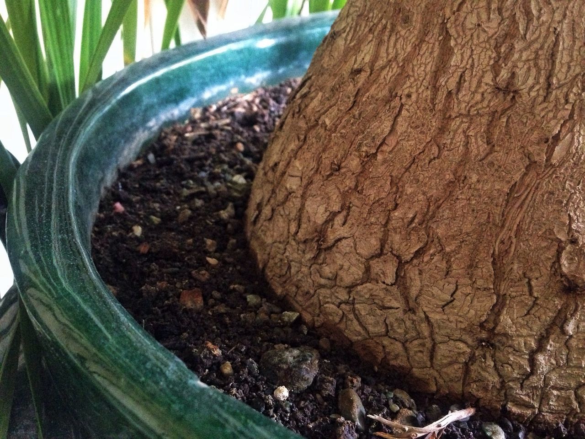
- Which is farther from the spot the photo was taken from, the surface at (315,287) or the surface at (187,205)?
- the surface at (187,205)
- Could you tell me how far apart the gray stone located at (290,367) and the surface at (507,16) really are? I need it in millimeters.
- 201 millimetres
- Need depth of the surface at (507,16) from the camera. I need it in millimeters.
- 373 millimetres
